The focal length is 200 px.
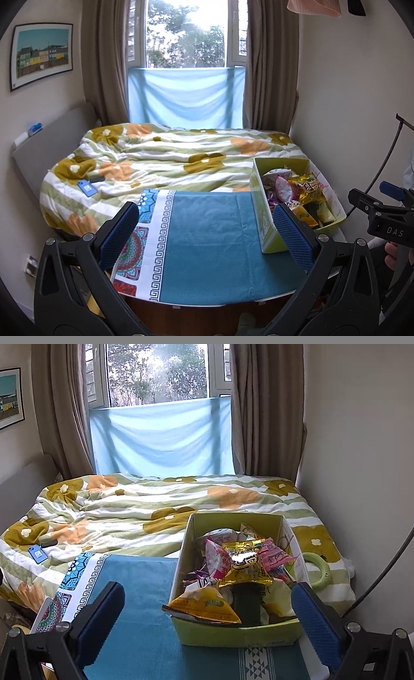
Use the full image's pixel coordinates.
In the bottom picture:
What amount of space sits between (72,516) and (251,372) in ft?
5.180

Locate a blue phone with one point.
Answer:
[38,555]

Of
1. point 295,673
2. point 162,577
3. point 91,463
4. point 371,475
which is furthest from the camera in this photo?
point 91,463

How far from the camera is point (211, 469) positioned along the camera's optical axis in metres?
1.699

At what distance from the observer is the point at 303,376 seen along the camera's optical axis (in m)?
1.158

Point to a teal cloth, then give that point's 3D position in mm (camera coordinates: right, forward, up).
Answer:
[147,630], at (-132, 370, -260)

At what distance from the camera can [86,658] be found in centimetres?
5.7

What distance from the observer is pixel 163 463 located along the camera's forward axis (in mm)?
1645

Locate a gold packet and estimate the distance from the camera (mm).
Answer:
[246, 568], 319 mm

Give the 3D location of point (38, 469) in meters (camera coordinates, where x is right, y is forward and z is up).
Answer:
(-1.351, 1.159, 0.379)

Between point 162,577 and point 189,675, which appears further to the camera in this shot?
point 162,577

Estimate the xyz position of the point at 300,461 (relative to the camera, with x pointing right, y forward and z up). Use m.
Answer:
(0.781, 1.507, 0.433)

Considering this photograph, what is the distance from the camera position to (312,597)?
0.091m

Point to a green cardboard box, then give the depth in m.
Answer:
[238,634], 0.282 m

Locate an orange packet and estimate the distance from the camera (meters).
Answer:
[202, 606], 0.269 meters

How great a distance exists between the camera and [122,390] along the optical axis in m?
1.356

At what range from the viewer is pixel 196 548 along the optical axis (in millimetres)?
491

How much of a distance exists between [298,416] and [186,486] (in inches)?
40.98

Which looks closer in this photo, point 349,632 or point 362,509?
point 349,632

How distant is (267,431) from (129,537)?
123.7 cm

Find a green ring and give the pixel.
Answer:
(318, 569)

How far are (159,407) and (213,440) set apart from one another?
0.519m

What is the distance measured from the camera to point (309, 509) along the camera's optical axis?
40.59 inches
